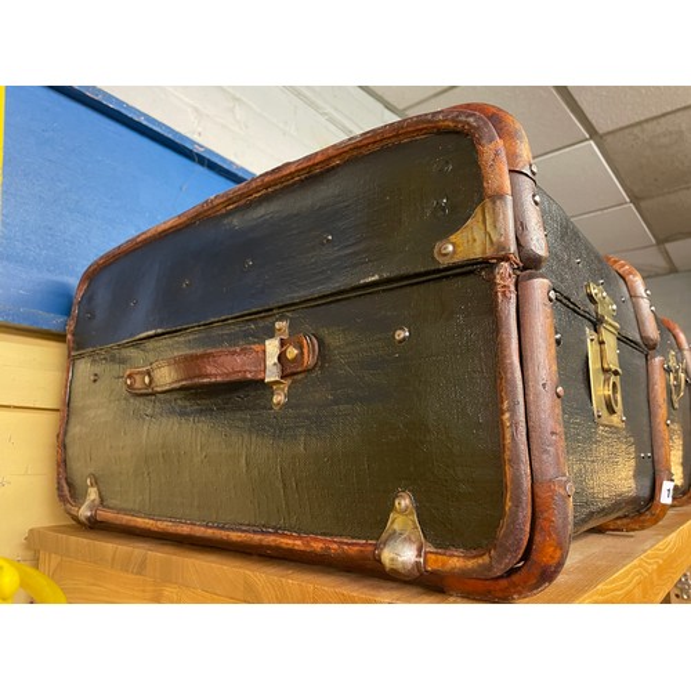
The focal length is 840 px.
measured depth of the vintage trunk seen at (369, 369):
672 millimeters
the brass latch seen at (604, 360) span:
129 millimeters
